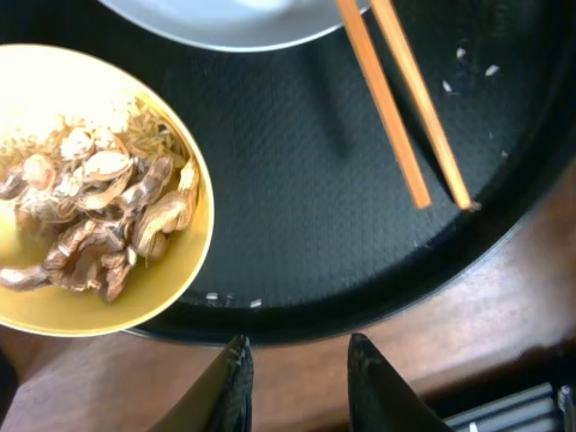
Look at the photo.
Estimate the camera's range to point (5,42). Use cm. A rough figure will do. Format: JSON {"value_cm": 18}
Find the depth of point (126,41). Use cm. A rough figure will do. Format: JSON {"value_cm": 18}
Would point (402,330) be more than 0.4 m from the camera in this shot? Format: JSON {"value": false}
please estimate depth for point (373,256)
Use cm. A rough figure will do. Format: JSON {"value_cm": 23}
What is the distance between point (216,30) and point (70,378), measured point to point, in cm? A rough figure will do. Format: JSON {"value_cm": 22}
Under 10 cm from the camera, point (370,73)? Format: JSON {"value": false}
